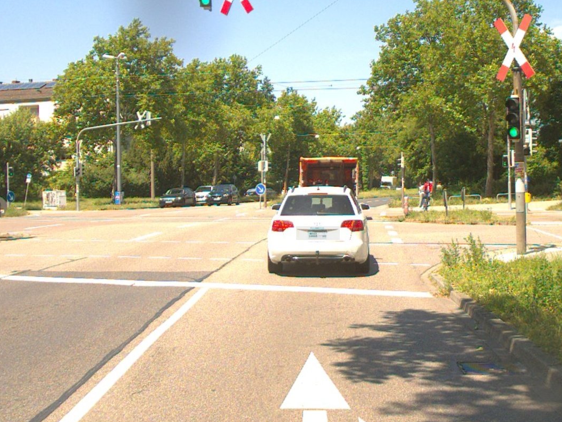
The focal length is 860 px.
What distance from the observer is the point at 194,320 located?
968cm

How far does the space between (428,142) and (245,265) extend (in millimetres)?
56211

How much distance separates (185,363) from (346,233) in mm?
6614

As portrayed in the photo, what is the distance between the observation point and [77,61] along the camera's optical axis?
234ft

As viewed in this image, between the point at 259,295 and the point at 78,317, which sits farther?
the point at 259,295

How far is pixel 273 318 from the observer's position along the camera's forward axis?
31.7ft

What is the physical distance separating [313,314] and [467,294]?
2.35 metres

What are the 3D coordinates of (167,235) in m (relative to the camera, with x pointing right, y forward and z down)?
(-3.18, 24.23, 0.65)

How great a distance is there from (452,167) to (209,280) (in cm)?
5648

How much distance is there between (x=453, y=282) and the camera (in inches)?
468

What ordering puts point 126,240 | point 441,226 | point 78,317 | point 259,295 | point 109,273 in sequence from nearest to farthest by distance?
point 78,317
point 259,295
point 109,273
point 126,240
point 441,226

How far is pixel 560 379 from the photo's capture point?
21.4 ft

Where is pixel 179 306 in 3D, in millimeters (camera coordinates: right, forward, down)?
(-1243, 10717, 1121)

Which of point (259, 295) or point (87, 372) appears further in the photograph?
point (259, 295)

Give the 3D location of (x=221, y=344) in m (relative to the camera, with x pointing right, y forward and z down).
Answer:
(-0.57, 8.41, 1.22)

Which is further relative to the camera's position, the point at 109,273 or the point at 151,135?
the point at 151,135

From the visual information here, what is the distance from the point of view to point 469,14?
185 feet

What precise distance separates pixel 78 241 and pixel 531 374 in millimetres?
17048

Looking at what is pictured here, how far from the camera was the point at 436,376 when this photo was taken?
6998mm

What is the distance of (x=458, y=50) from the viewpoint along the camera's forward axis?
52.5m

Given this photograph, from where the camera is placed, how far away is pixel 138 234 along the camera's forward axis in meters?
24.7

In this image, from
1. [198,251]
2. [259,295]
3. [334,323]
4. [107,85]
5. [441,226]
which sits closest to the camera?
[334,323]

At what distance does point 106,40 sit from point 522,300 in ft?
218
